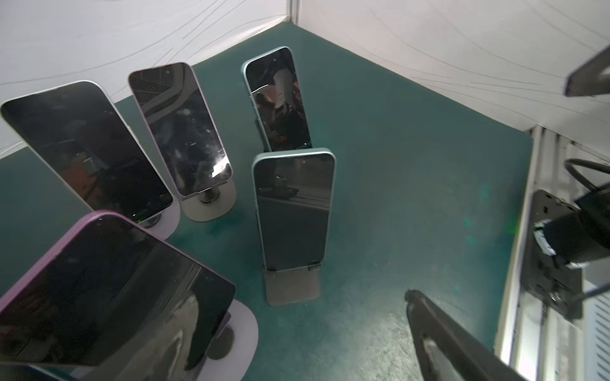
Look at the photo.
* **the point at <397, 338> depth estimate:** 26.1 cm
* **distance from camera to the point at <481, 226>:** 35.0 cm
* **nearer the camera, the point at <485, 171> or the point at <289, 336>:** The point at <289, 336>
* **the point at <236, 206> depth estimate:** 33.5 cm
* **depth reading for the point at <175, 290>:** 15.9 cm
